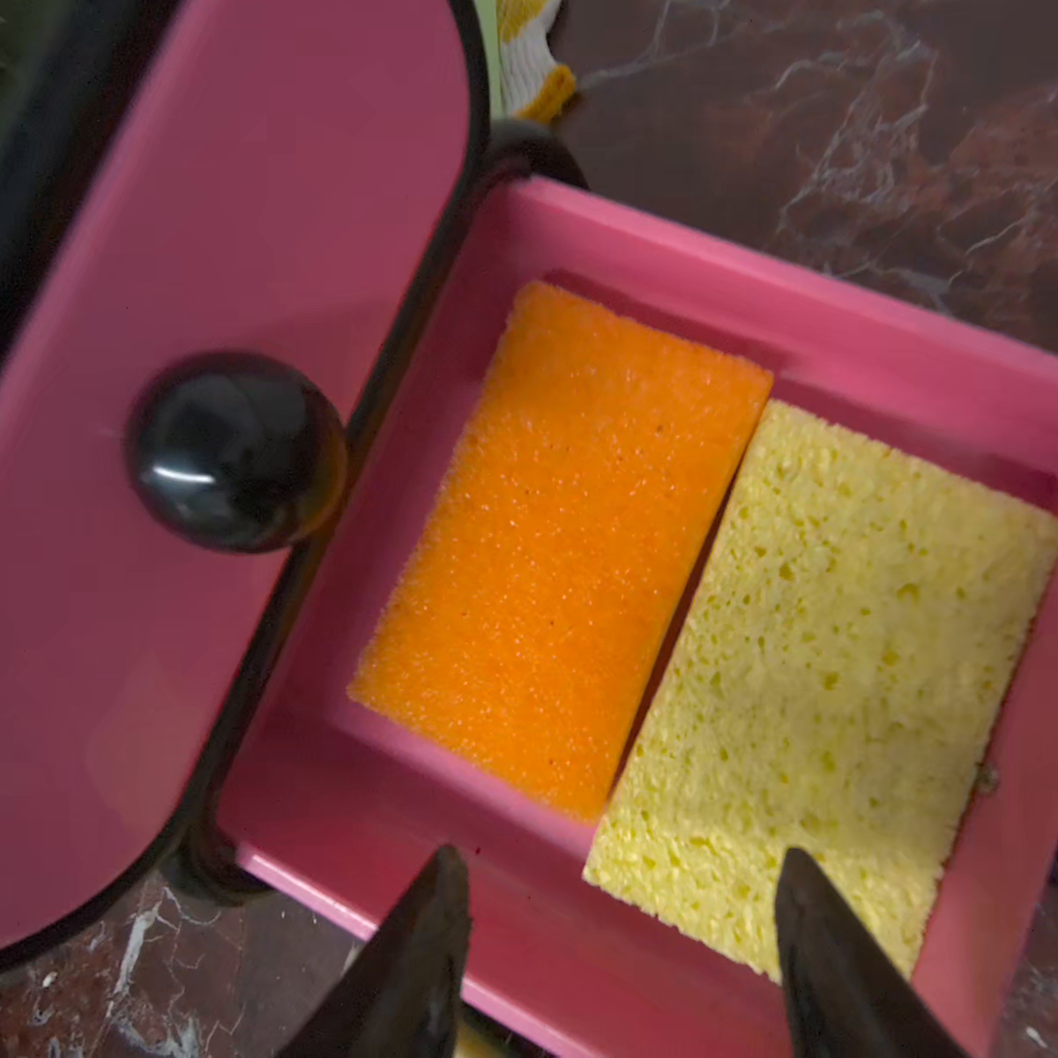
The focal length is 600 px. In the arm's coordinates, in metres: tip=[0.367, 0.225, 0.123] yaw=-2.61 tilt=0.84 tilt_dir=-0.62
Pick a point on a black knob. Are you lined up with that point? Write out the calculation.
Black knob: pixel (237, 438)
Where the gripper would land if it went straight down: (711, 824)
Offset right in the picture ≈ -0.040 m
Offset up in the picture ≈ 0.057 m
Picture right, in the arm's axes = (cos(yaw), sin(yaw)) = (cos(-2.61), sin(-2.61)) = (-0.862, -0.507)
Picture up, in the arm's axes = (-sin(yaw), cos(yaw)) = (0.507, -0.862)
Move = offset right * picture right + offset up * picture up = -0.040 * (-0.862, -0.507) + 0.057 * (0.507, -0.862) = (0.063, -0.029) m
Target = tip + move = (0.367, 0.225) + (0.063, -0.029) = (0.430, 0.196) m
Distance to move = sqrt(0.063^2 + (-0.029)^2) = 0.069 m
Lined up (within 0.02 m)? 0.069 >= 0.02, so no
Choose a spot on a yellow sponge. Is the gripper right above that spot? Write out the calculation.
Yellow sponge: pixel (877, 570)
Where the gripper would land if it went straight down: (711, 824)
Offset right in the picture ≈ 0.043 m
Offset up in the picture ≈ 0.056 m
Picture right, in the arm's axes = (cos(yaw), sin(yaw)) = (cos(-2.61), sin(-2.61)) = (-0.862, -0.507)
Picture up, in the arm's axes = (-sin(yaw), cos(yaw)) = (0.507, -0.862)
Move = offset right * picture right + offset up * picture up = 0.043 * (-0.862, -0.507) + 0.056 * (0.507, -0.862) = (-0.009, -0.070) m
Target = tip + move = (0.367, 0.225) + (-0.009, -0.070) = (0.358, 0.155) m
Distance to move = sqrt((-0.009)^2 + (-0.070)^2) = 0.071 m
Lined up (within 0.02 m)? 0.071 >= 0.02, so no
